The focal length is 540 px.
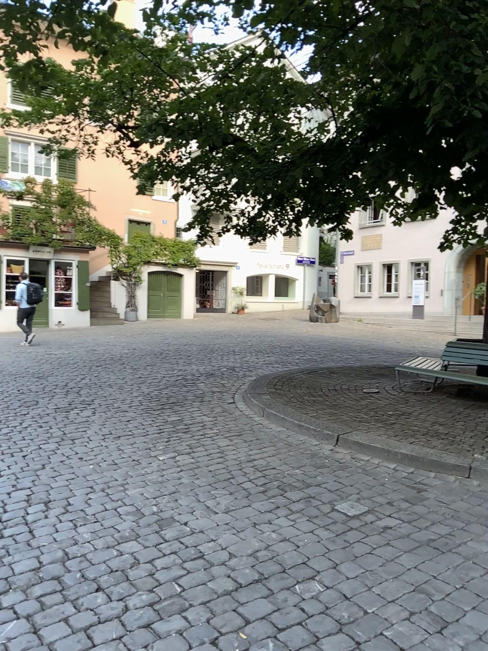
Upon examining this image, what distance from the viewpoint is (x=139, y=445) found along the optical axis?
15.8ft

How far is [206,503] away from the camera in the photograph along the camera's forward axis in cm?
357

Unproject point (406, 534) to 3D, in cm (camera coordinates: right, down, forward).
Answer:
(95, 124, 317)

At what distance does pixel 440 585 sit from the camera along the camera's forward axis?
264cm

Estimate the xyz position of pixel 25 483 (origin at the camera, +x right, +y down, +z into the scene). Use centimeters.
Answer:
(-160, 116, 392)

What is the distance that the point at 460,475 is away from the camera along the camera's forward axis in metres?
4.12

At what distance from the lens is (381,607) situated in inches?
96.3

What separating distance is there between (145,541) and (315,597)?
103cm

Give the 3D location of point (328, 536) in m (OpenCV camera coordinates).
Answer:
(0.48, 1.23, 3.12)

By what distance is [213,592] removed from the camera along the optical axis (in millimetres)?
2549

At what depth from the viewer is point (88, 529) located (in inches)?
126

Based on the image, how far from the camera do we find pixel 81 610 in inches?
95.3

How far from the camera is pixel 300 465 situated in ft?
14.3

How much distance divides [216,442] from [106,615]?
2.57 m
